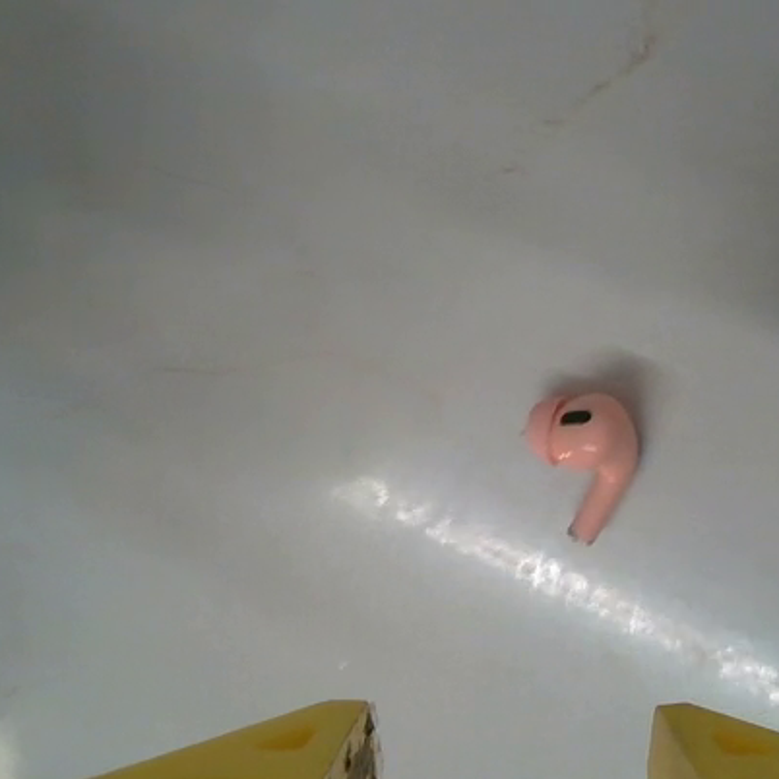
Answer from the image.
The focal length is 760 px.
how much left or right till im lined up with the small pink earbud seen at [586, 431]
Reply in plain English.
From here, 1.4 centimetres right.
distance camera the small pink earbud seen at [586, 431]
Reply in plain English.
The small pink earbud seen at [586, 431] sits about 14.2 centimetres away.
